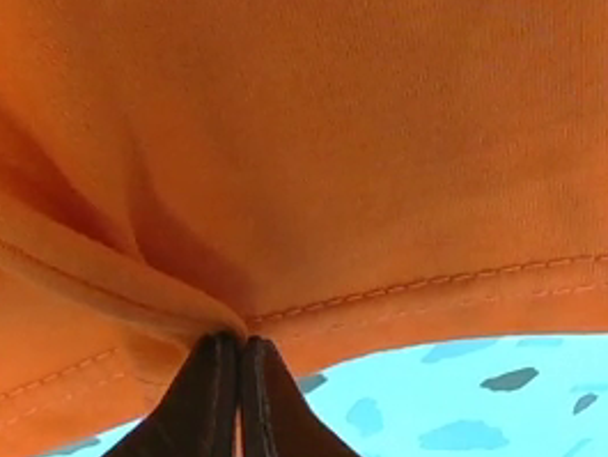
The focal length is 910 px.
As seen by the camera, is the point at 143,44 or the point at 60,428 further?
the point at 60,428

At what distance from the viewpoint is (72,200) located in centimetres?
13.0

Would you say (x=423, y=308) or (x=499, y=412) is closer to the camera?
(x=423, y=308)

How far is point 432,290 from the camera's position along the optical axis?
0.158 metres

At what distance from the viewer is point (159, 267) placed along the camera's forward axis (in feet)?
0.472

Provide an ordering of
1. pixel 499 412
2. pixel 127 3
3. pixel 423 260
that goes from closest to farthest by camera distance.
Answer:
1. pixel 127 3
2. pixel 423 260
3. pixel 499 412

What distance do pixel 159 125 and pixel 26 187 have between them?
2.1 centimetres

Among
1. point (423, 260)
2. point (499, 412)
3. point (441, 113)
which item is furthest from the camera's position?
point (499, 412)

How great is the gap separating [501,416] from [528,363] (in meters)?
0.021

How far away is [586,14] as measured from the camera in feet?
0.390

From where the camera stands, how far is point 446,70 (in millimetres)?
125

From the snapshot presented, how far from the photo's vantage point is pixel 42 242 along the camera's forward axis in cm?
13.3

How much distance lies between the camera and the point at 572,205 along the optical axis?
145 millimetres

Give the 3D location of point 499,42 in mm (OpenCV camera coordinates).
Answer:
(26, -25, 122)

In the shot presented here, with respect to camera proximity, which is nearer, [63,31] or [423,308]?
[63,31]

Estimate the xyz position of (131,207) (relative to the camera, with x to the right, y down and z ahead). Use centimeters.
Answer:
(-2.6, -0.3, 13.3)

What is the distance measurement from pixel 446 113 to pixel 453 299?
0.132 feet

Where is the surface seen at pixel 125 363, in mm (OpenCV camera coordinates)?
(-33, 25, 164)

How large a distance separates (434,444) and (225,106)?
0.398ft

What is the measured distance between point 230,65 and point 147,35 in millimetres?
12

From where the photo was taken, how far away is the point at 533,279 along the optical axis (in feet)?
0.510

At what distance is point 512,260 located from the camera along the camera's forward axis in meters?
0.154

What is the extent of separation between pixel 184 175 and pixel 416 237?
0.135 ft
